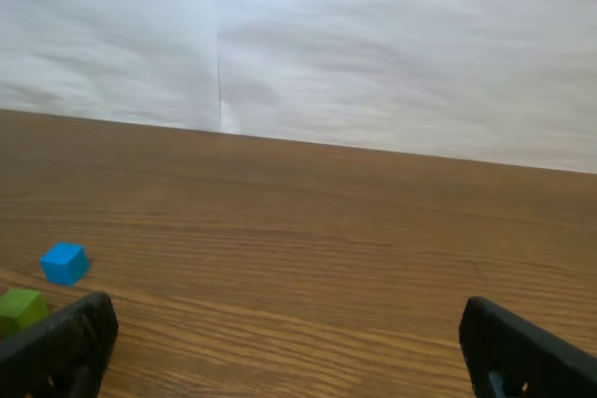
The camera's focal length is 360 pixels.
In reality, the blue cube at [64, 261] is 4 cm wide.
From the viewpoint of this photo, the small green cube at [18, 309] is 27 cm away.
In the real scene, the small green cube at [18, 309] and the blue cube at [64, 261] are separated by 6 cm, point to point.
